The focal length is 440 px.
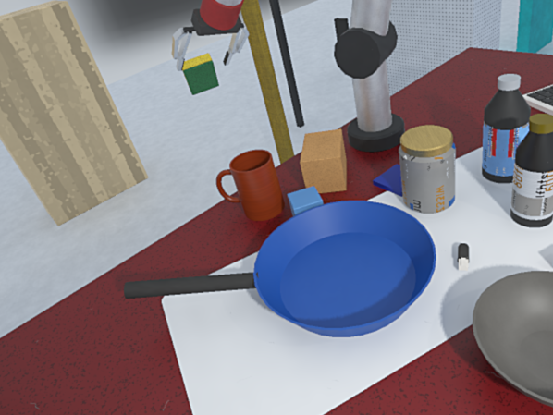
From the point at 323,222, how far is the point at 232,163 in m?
0.188

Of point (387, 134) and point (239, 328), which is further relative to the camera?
point (387, 134)

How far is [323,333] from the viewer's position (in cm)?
52.0

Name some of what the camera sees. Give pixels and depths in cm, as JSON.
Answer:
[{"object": "plug", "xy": [463, 256], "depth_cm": 57.1}, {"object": "bottle", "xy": [536, 174], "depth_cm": 55.0}, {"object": "box", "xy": [324, 161], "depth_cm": 74.6}]

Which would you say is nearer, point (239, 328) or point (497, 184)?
point (239, 328)

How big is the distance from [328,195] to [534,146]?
0.339 metres

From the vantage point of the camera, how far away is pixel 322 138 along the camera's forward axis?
0.804 meters

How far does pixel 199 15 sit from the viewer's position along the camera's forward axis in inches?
34.20

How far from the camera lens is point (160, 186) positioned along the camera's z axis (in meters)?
2.646

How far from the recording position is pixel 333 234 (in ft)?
2.236

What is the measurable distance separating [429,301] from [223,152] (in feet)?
7.804

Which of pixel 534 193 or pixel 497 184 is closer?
pixel 534 193

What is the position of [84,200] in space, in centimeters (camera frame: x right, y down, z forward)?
(-108.2, -4.5, 256.8)

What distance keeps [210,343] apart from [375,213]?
0.296 meters

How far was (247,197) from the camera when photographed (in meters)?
0.737

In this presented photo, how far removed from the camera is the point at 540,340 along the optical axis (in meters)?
0.465

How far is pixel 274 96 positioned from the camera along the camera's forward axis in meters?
2.079

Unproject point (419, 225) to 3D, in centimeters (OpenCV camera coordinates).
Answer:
(19.6, 2.4, 59.4)
